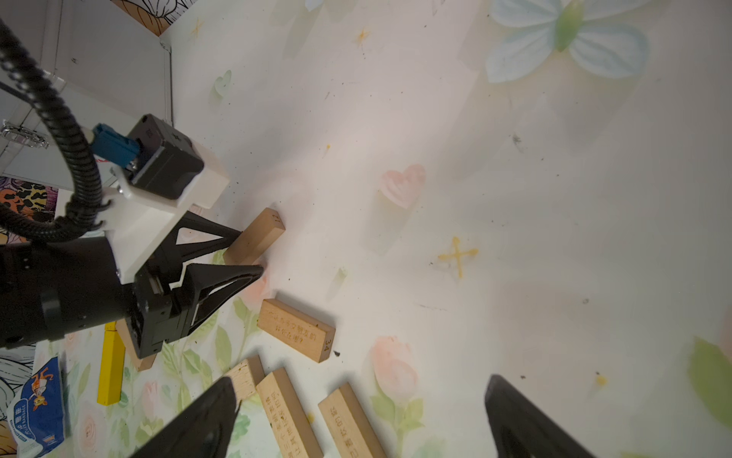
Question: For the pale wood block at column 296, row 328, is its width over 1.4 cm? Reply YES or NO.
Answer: YES

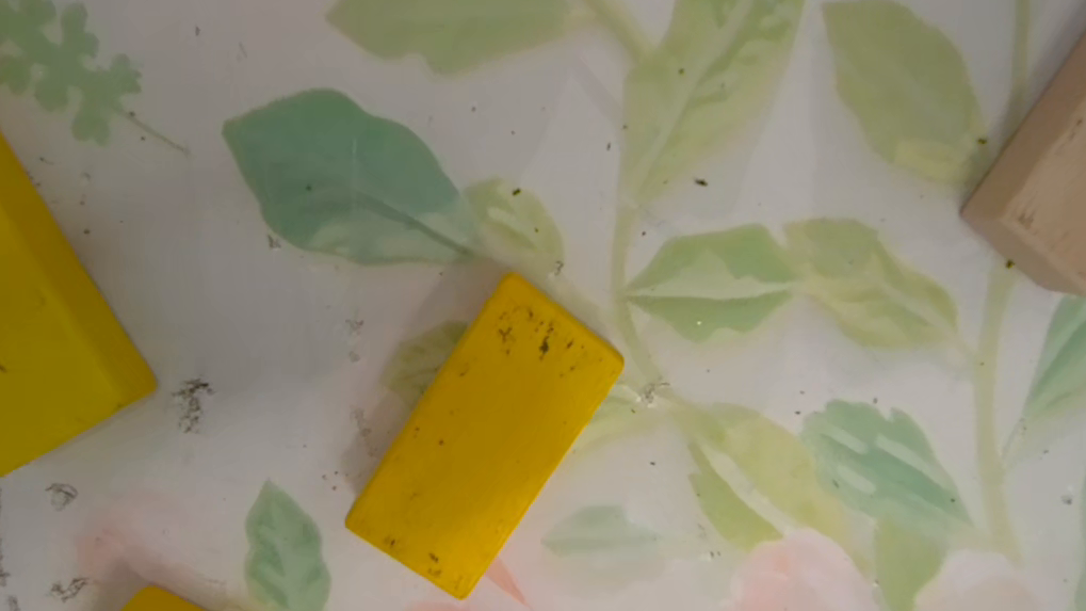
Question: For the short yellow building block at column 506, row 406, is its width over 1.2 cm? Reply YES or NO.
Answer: YES

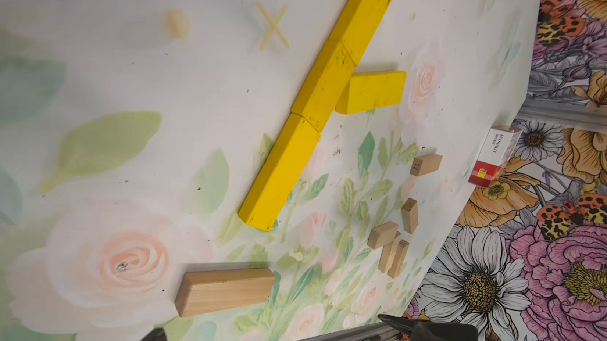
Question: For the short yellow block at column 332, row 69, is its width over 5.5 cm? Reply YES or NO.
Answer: NO

